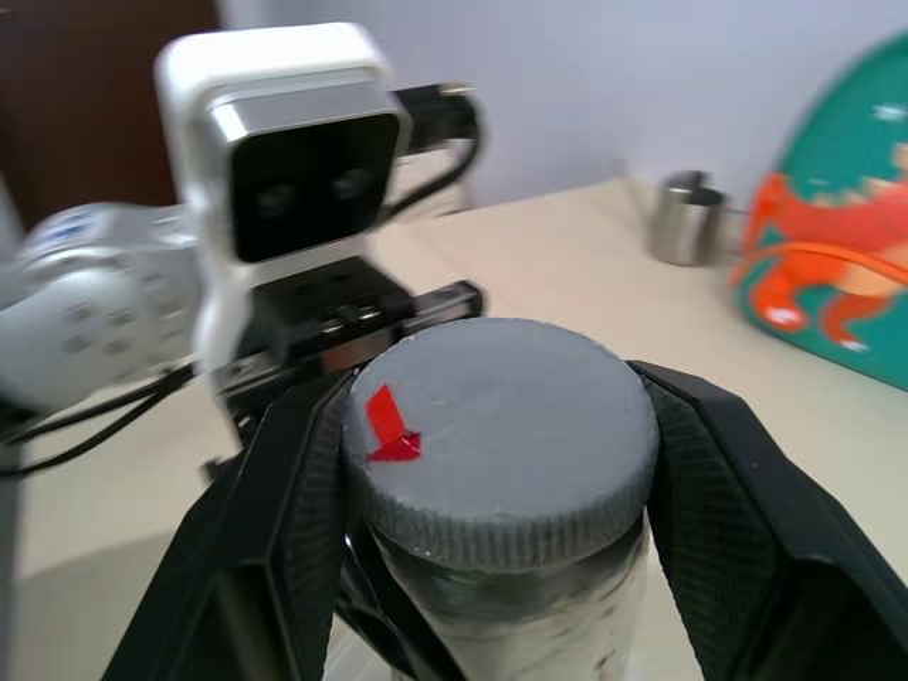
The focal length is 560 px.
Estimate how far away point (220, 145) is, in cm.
11.0
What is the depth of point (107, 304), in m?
0.181
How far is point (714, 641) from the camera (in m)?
0.069
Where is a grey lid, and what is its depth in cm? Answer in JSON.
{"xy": [531, 474], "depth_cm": 7.4}
